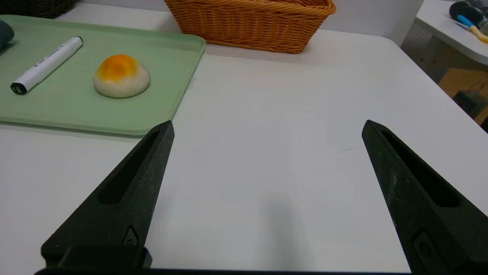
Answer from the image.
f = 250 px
How wide is the yolk from the gripper's point of view? Reply in plain English.
To grasp the yolk, the gripper must open about 4.2 centimetres.
Depth estimate for the brown basket located at (x=268, y=25), please. Reply in plain English.
The distance from the camera to the brown basket located at (x=268, y=25) comes out to 40.4 centimetres.
camera to the yolk distance pls
Reply in plain English.
Seen from the camera, the yolk lies at a depth of 28.8 centimetres.
Give an estimate of the distance between the brown basket located at (x=268, y=25) and the tray located at (x=63, y=103). Reply in plain English.
The real-world distance between the brown basket located at (x=268, y=25) and the tray located at (x=63, y=103) is approximately 31.2 centimetres.
